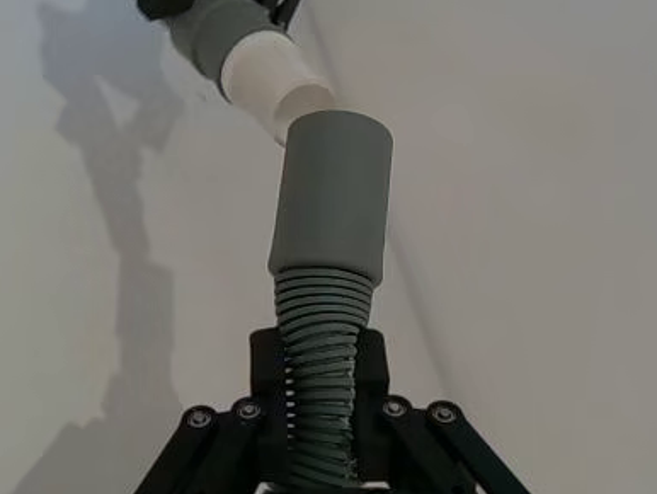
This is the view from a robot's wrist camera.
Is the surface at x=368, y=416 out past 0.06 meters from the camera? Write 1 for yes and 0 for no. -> 1
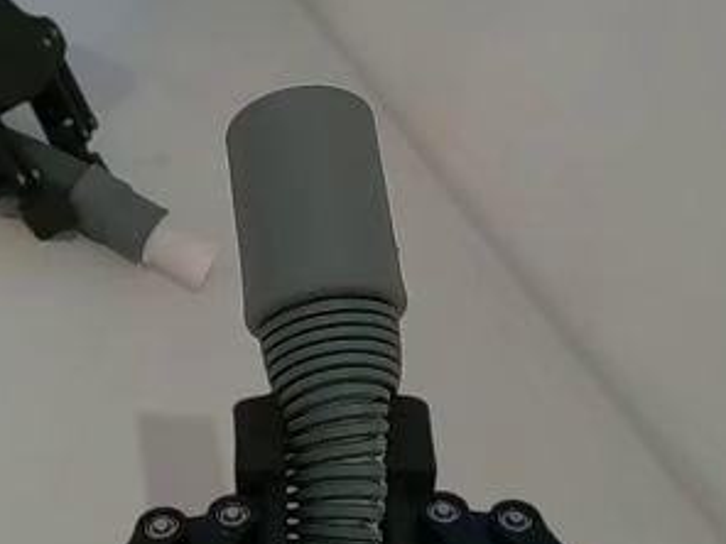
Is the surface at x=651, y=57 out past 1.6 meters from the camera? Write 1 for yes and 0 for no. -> 0
